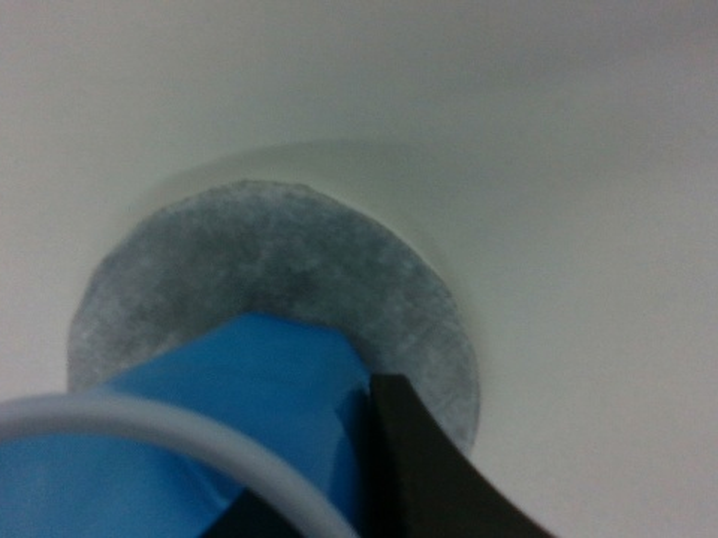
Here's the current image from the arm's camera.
> Let me check the distance from the spot at (x=11, y=50) to the mat @ (x=284, y=254). Measure in m. Answer in a sentence.
The distance separating the spot at (x=11, y=50) and the mat @ (x=284, y=254) is roughly 0.070 m.
> The cup @ (x=231, y=396) — depth, in m? Tell me briefly.
The cup @ (x=231, y=396) is at a depth of 0.127 m.
> Distance from camera: which is greater, the spot at (x=66, y=94) or the spot at (x=302, y=413)? Answer in a sentence.
Comparing the spot at (x=302, y=413) and the spot at (x=66, y=94), the more distant object is the spot at (x=66, y=94).
> Distance of the mat @ (x=284, y=254) from the lens, in m? Tell me briefly.
From the lens, the mat @ (x=284, y=254) is about 0.134 m away.
> Find out if the spot at (x=225, y=392) is farther than 0.07 m from the camera
True or false?
True.
> Please give distance of the spot at (x=66, y=94) from the cup @ (x=231, y=396). Measure in m. Answer in a sentence.
The spot at (x=66, y=94) and the cup @ (x=231, y=396) sit about 0.070 m from each other.
> What is the true 3D distance from the spot at (x=114, y=390) to the spot at (x=302, y=413), in m? Answer in a sentence.
Between the spot at (x=114, y=390) and the spot at (x=302, y=413), the distance is 0.057 m.
